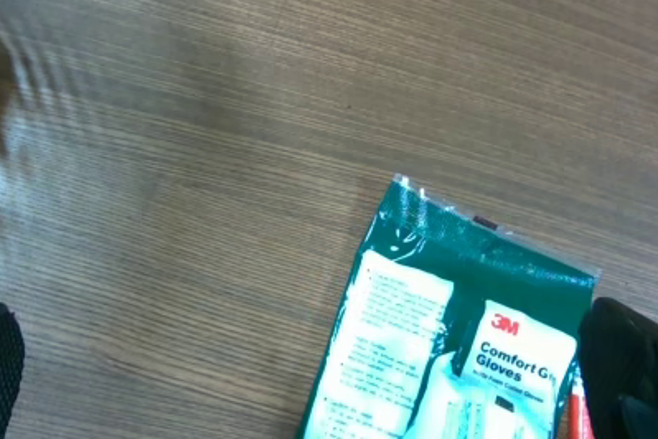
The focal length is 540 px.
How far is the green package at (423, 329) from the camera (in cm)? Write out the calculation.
Physical size ≈ 13.3 cm
Edge pixels: (342, 303), (570, 378)
Size in the image = √((570 - 342)² + (378 - 303)²) = 240 px
Depth = focal length · physical size / size in the image = 540 · 13.3 / 240 = 29.9 cm
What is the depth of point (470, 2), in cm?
36.6
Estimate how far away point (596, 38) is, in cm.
37.6
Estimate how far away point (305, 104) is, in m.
0.325
